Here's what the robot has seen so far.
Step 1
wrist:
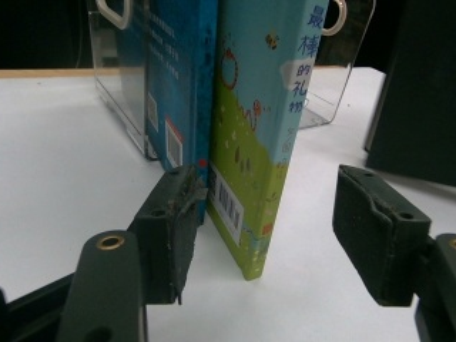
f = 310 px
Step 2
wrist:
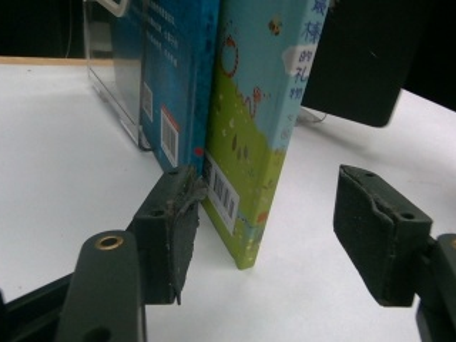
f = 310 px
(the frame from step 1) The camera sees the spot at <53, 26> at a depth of 138 cm.
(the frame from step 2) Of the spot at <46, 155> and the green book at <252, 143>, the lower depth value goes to the green book at <252, 143>.
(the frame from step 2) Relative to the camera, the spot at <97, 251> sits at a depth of 7 cm.
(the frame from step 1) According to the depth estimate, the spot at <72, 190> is 22 cm from the camera.
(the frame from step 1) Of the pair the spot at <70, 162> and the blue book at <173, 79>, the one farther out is the spot at <70, 162>.
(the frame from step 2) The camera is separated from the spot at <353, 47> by 28 cm.
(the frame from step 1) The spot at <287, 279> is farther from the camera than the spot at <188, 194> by 9 cm.
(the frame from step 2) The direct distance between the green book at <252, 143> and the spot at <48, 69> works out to 32 cm.
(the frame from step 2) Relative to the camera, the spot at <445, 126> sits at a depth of 47 cm.
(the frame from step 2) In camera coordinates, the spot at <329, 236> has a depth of 22 cm.
